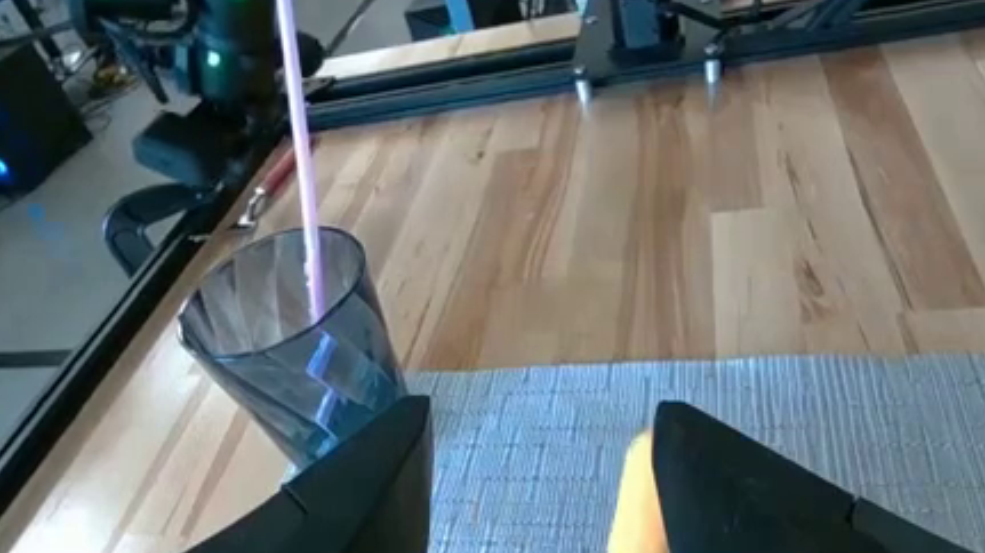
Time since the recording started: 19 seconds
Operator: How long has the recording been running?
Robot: The recording has been running for 19 seconds.
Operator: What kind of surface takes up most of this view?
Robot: A wooden tabletop
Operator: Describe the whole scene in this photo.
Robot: A translucent bluish-grey tumbler with a pale purple straw stands on a wooden table, next to a grey-blue woven mat. Two black gripper fingers reach in from the bottom, with part of a yellow-orange object showing by the right one. Dark metal rails and robotic equipment line the table's edges, with a grey floor beyond.
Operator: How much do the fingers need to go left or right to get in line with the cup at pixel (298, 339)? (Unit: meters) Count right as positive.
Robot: -0.094
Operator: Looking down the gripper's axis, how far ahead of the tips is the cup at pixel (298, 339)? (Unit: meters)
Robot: 0.201
